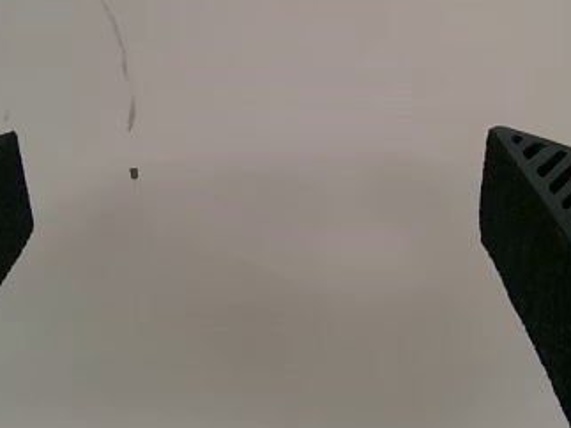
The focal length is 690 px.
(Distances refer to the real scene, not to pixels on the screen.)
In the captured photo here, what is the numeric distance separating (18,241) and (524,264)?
0.281ft

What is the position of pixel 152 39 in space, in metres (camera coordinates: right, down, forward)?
(-0.071, -0.094, 0.364)

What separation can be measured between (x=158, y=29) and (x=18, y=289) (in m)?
0.164

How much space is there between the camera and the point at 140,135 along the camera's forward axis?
325 mm

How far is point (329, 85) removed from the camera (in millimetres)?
354

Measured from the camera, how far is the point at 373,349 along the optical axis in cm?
27.2

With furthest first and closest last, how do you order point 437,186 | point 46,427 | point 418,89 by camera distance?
point 418,89, point 437,186, point 46,427

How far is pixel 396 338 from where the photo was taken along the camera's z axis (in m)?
0.275

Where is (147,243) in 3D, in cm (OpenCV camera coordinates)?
(-5.7, 1.2, 29.2)

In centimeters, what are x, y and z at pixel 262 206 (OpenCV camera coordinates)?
(-1.0, -0.4, 30.7)

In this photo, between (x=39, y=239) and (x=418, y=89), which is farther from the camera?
(x=418, y=89)

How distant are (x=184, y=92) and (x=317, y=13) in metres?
0.098

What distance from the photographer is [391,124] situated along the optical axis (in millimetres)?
341

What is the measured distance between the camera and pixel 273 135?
0.331m

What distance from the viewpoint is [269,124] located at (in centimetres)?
33.5

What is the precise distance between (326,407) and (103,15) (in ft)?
0.794

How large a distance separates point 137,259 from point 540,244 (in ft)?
0.697

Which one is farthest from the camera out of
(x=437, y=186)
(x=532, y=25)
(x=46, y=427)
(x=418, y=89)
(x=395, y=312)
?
(x=532, y=25)

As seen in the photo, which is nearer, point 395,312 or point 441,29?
point 395,312

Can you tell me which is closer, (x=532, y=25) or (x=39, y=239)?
(x=39, y=239)

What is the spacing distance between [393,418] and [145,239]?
4.78 inches

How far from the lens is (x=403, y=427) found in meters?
0.256

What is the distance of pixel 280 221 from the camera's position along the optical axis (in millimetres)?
303
